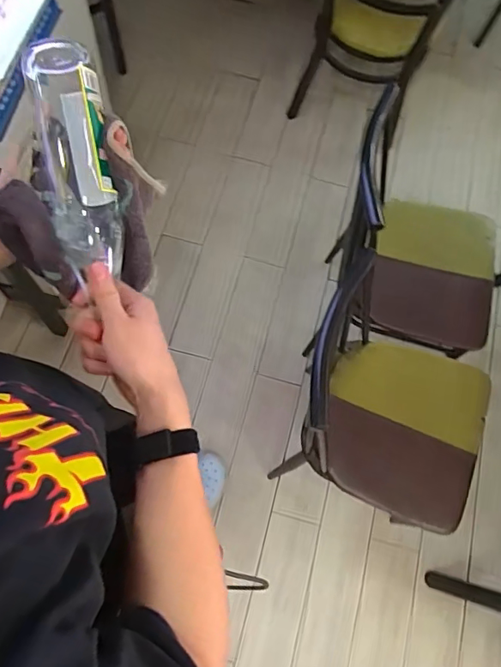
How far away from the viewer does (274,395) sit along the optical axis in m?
1.676

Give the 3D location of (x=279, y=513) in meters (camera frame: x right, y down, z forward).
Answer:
(0.087, 0.543, 1.546)

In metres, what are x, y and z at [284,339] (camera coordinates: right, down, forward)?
(0.116, 0.019, 1.756)

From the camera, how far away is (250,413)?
5.473 ft

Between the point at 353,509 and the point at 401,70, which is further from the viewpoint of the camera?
the point at 401,70

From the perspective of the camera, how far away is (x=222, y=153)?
6.336 feet

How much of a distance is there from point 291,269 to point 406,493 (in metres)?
1.006

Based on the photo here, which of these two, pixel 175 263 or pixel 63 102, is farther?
pixel 175 263

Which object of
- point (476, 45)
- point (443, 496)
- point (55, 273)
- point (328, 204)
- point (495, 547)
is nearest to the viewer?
point (55, 273)

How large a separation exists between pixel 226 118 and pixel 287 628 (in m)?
1.770

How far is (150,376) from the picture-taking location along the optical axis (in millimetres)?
452

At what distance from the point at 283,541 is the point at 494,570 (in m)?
0.656

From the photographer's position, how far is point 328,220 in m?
1.916

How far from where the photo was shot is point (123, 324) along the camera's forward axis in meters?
0.454

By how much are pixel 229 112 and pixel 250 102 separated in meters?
0.100

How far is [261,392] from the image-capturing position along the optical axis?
66.06 inches

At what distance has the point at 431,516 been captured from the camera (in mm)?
1153

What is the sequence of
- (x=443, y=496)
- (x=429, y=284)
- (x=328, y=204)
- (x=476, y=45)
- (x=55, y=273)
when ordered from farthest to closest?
(x=476, y=45) > (x=328, y=204) > (x=429, y=284) > (x=443, y=496) > (x=55, y=273)

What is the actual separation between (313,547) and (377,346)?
0.659 meters

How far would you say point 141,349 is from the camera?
1.500 ft

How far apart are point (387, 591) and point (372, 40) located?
1.692 m

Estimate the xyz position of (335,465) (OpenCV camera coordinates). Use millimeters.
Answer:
(199, 310, 1206)
